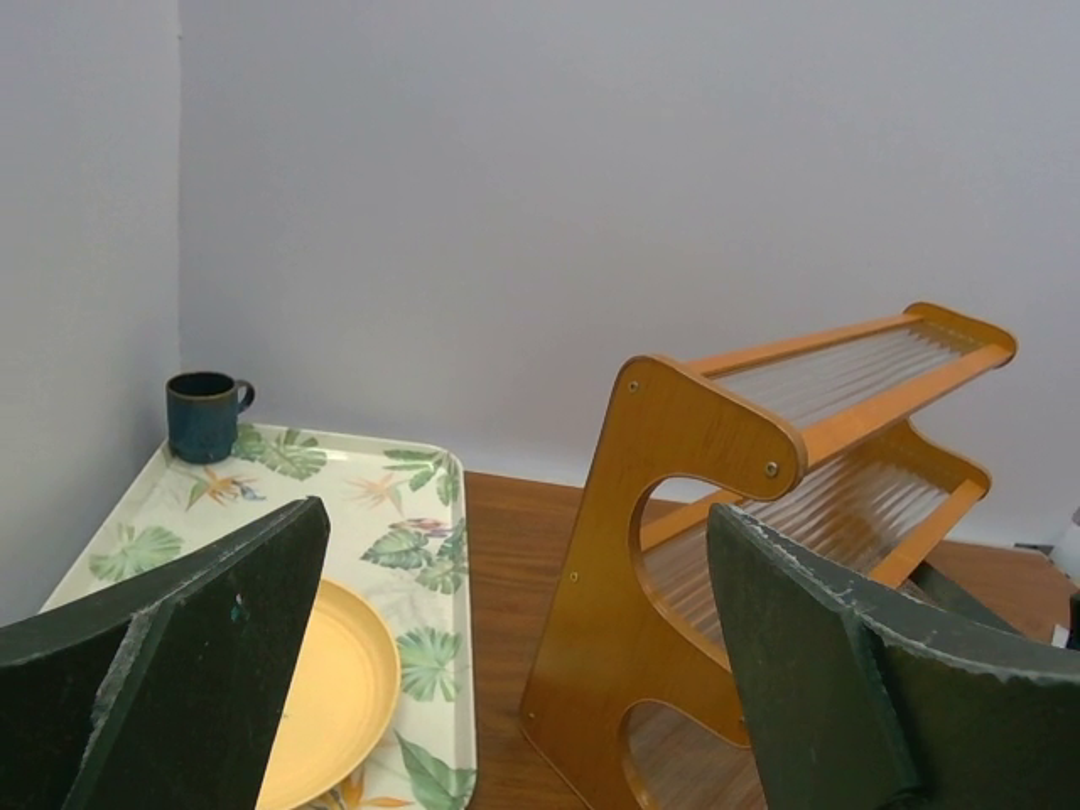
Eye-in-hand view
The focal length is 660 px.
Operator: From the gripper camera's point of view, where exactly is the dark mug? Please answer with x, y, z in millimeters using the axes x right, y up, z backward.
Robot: (-334, 9, -631)
